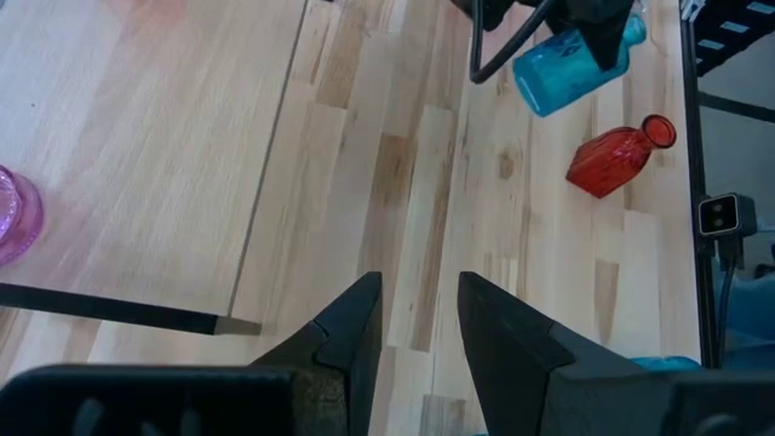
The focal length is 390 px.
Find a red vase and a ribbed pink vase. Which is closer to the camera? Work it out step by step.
Red vase: at (612, 158), depth ≈ 42.5 cm
Ribbed pink vase: at (19, 198), depth ≈ 22.6 cm
Comparison: 22.6 < 42.5
Closer: ribbed pink vase
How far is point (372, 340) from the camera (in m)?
0.083
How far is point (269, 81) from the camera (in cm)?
28.7
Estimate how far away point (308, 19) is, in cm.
47.9
